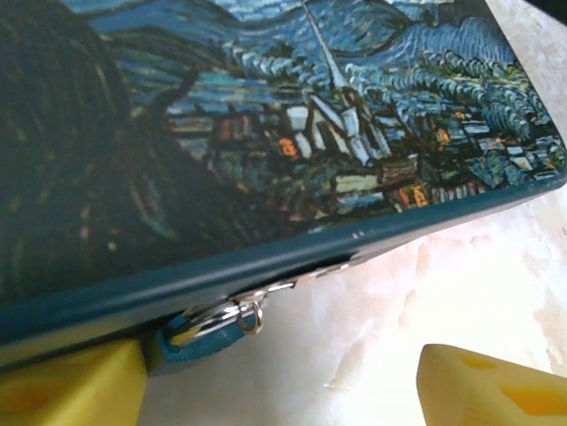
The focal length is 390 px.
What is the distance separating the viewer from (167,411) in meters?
0.099

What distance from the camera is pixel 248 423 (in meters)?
0.107

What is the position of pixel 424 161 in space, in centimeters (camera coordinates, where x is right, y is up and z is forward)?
(2.4, 0.9, 6.8)

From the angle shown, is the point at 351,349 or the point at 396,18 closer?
the point at 396,18

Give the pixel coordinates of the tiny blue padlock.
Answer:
[198, 337]

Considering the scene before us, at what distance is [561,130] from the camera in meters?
0.306

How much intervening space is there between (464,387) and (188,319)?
0.185 ft

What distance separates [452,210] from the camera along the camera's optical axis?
67 mm

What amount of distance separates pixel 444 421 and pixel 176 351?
2.38 inches

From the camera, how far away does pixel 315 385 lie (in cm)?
12.1

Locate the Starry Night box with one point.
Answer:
[295,127]

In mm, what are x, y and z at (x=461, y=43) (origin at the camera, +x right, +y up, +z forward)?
(40, 38, 87)

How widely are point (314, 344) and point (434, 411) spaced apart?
4.8 centimetres

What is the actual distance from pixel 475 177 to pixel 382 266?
0.088 metres

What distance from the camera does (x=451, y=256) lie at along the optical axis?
0.589 ft

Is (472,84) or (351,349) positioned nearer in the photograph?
(472,84)

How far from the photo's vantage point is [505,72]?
0.297 feet

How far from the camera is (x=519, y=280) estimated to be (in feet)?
0.650

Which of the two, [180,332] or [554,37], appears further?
[554,37]
